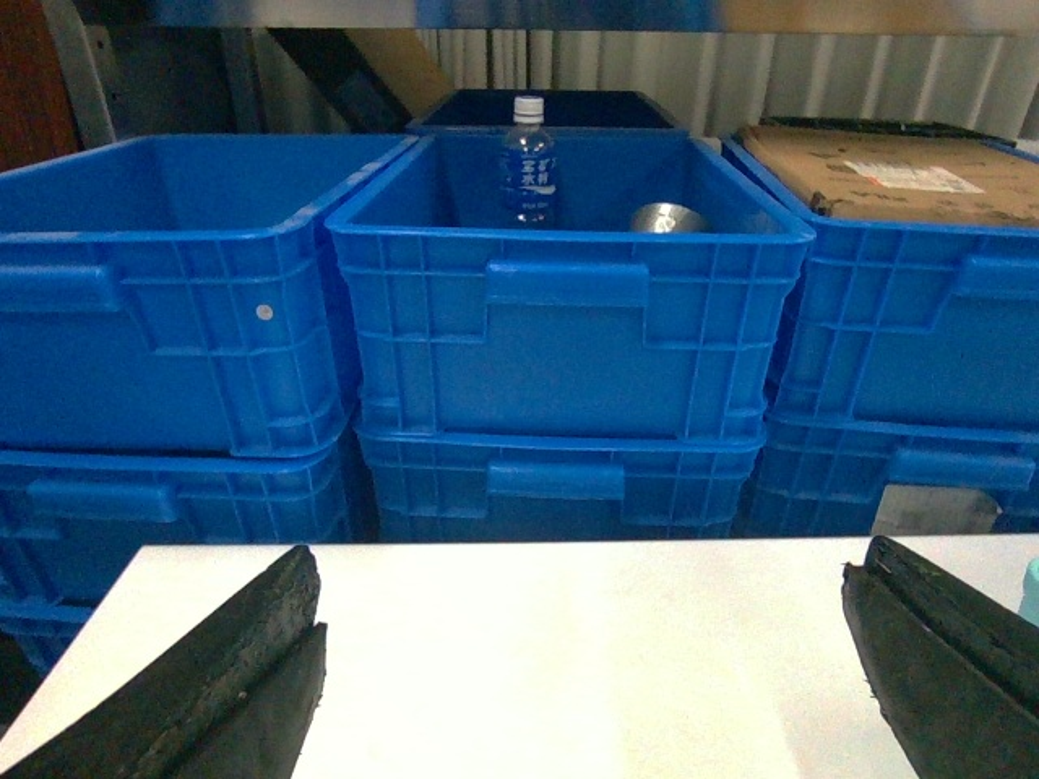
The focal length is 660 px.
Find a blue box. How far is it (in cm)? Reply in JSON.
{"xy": [593, 328], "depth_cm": 44.4}
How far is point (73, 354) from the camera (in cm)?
42.7
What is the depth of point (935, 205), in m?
0.534
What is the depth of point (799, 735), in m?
0.346
